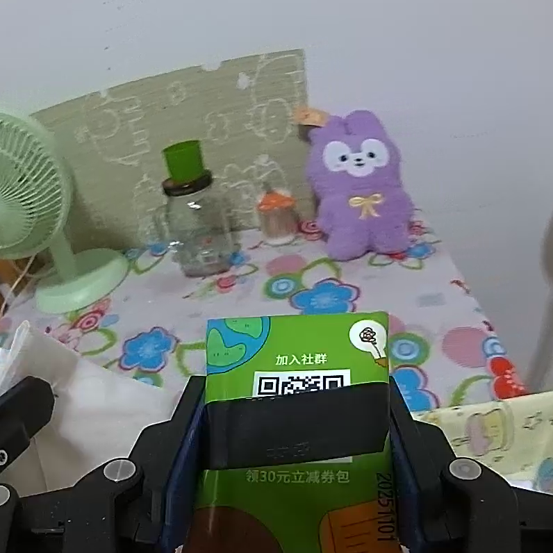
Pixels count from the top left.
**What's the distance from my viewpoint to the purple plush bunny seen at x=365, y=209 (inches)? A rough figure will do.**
22 inches

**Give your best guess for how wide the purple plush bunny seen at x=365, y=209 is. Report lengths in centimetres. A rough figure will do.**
12 centimetres

